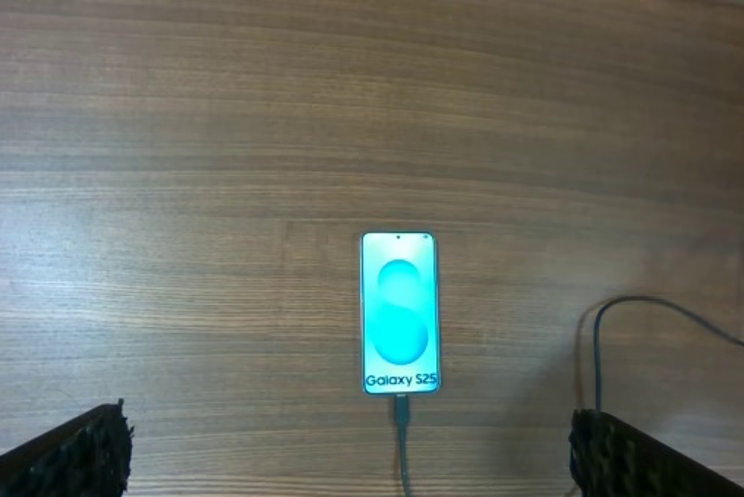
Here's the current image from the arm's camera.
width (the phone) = 0.07 metres.
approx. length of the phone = 0.14 metres.
